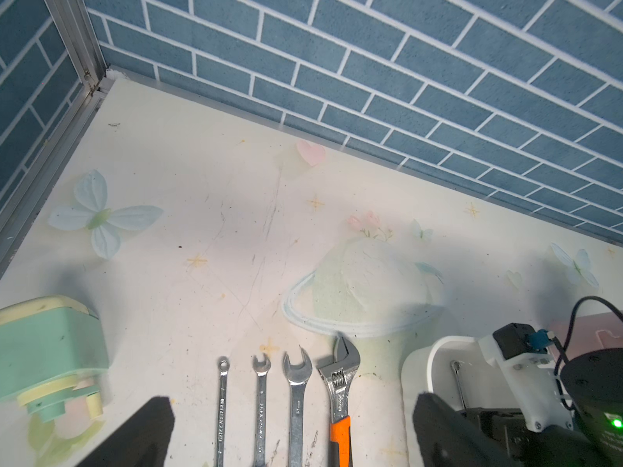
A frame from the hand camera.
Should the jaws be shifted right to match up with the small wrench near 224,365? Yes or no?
No
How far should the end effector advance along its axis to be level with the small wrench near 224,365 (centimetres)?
14.7 centimetres or so.
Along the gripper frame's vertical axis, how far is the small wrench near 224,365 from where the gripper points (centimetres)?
It's 15.7 centimetres down.
